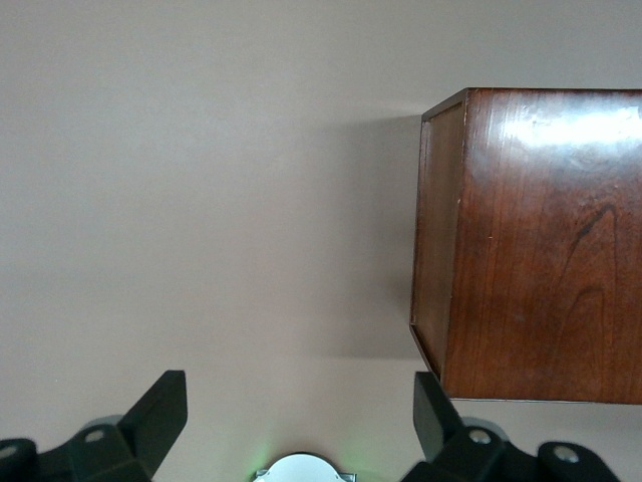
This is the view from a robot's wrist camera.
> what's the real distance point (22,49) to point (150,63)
Approximately 196 millimetres.
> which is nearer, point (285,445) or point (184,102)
The nearer one is point (184,102).
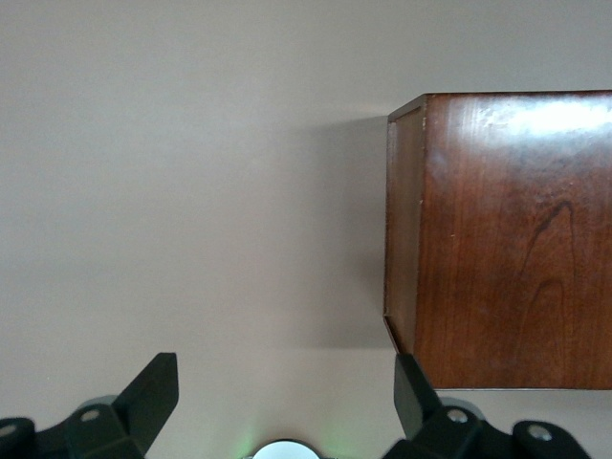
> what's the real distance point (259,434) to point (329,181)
Approximately 500 millimetres.
